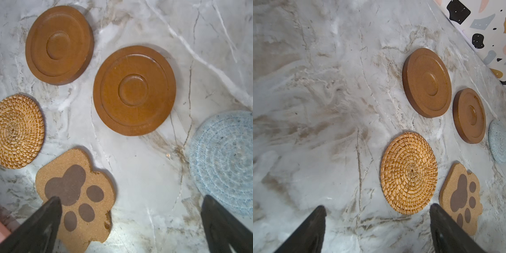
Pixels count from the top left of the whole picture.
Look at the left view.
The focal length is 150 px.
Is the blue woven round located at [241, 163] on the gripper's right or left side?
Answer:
Going by the photo, right.
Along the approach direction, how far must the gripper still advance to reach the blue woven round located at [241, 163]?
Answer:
The blue woven round located at [241, 163] is 0.065 m ahead.
